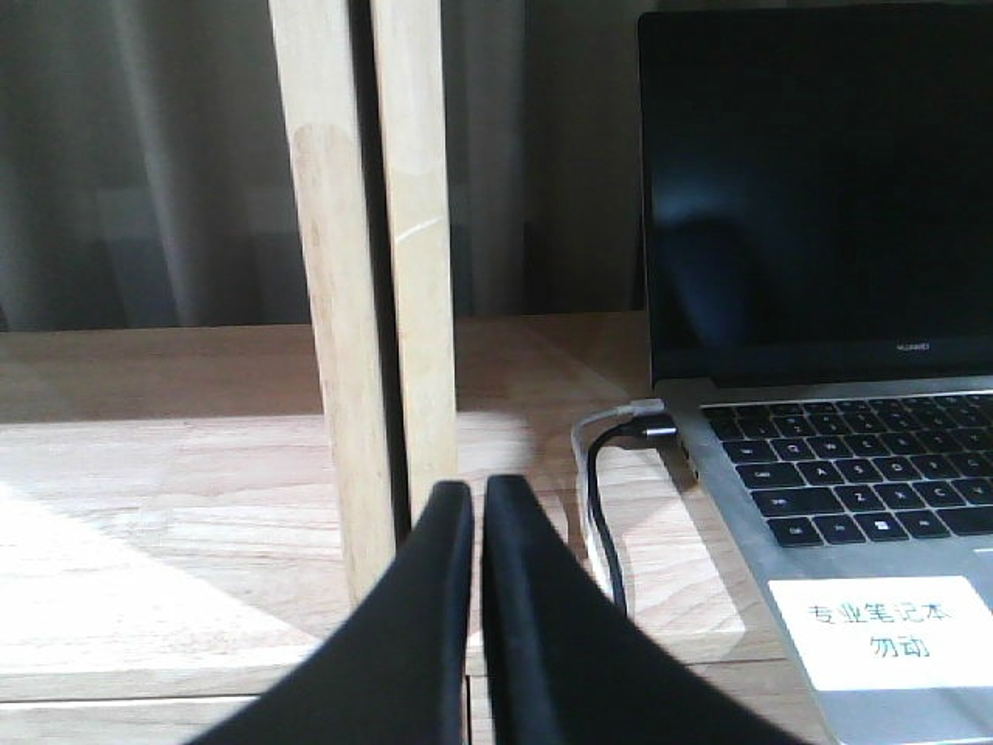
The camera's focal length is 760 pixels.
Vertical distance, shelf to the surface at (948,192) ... 4 in
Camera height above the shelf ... 9 in
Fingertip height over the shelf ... 6 in
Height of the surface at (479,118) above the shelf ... 5 in
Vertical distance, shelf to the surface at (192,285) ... 0 in
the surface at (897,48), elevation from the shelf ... 7 in
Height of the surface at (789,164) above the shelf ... 5 in
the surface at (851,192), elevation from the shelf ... 4 in
